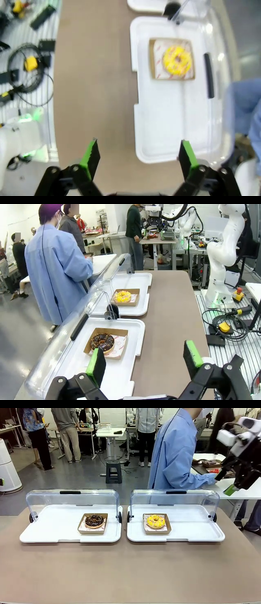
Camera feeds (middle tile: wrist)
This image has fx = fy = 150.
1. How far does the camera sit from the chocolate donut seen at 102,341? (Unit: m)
roughly 0.537 m
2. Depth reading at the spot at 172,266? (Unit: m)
roughly 2.330 m
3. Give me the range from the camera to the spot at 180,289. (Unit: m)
roughly 0.834 m
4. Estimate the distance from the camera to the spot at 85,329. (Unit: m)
roughly 0.635 m
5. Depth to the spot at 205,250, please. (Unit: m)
roughly 2.037 m
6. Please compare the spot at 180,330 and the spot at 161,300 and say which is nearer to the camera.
the spot at 180,330
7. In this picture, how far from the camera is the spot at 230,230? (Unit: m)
roughly 0.582 m
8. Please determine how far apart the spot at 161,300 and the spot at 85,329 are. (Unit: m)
roughly 0.413 m
